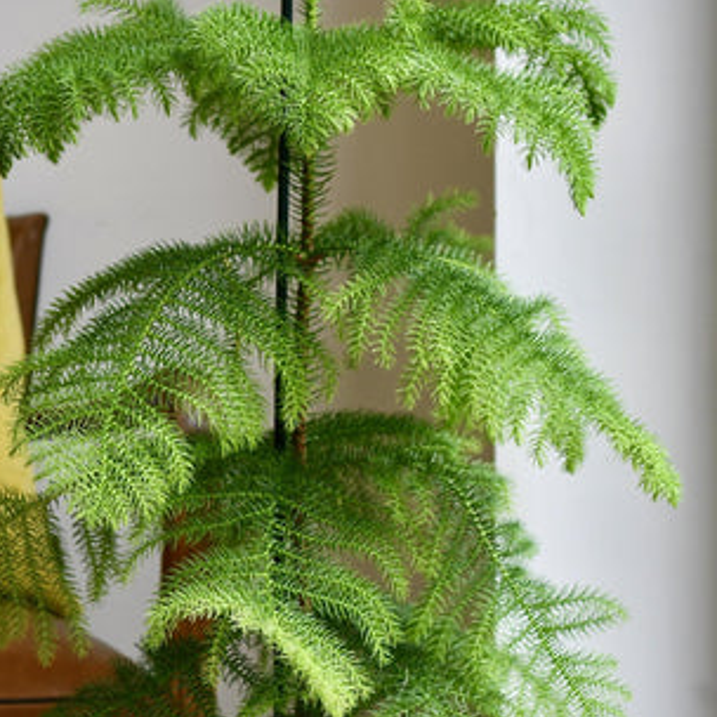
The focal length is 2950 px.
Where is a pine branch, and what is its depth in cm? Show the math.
Location: (475, 345)
Edges: (324, 232), (678, 491)
Size in pixels = sqrt((678 - 324)^2 + (491 - 232)^2) = 439 px
Real size ≈ 28.9 cm
Distance = focal length * real size / size in pixels = 2950 * 28.9 / 439 = 194.2 cm
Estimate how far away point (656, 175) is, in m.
2.496
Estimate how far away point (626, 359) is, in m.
2.505
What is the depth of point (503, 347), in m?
1.927
